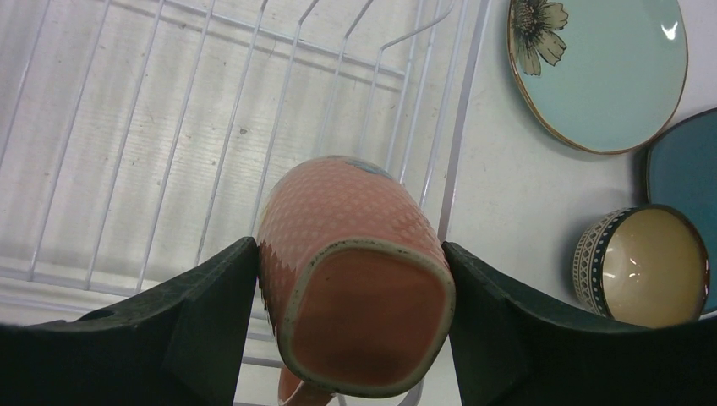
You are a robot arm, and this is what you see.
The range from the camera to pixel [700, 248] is 29.9 cm.
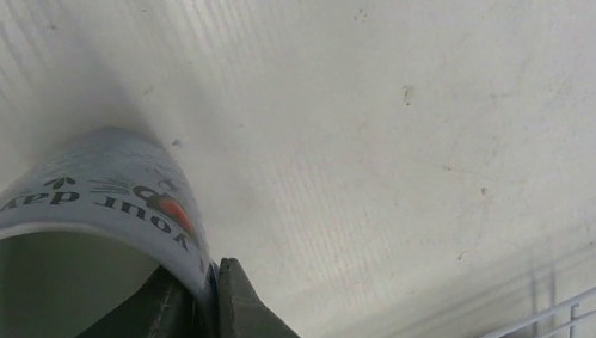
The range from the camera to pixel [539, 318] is 32.1 cm.
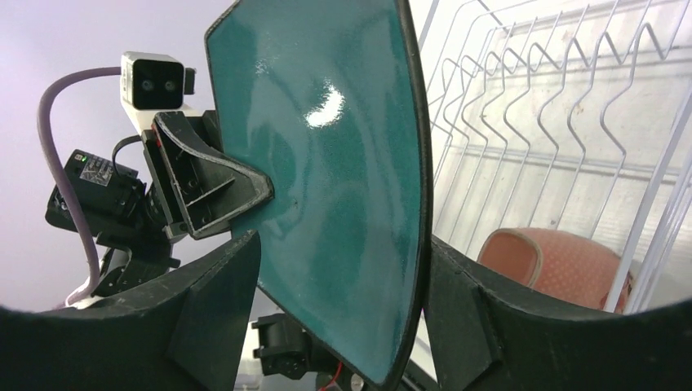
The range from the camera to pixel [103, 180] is 30.2 cm.
